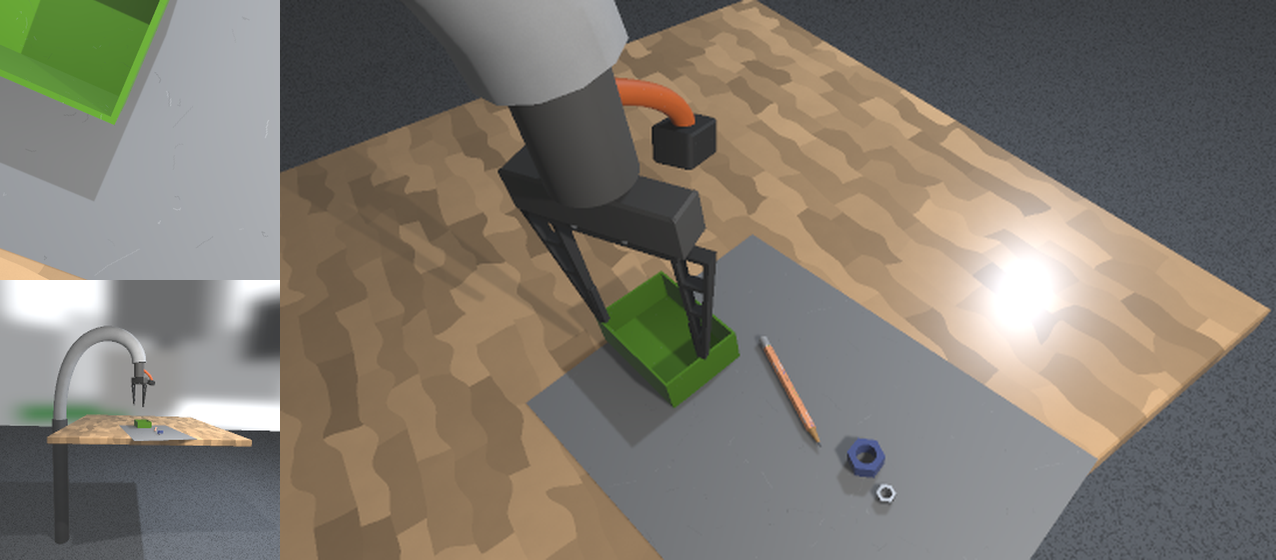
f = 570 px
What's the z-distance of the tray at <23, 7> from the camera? Around 22.9 cm.
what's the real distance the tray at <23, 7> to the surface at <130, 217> Around 10.0 cm.
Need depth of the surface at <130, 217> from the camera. Around 25.4 cm.
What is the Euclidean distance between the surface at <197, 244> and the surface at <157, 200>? Around 2.7 cm.
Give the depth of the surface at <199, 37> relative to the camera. Around 22.9 cm.
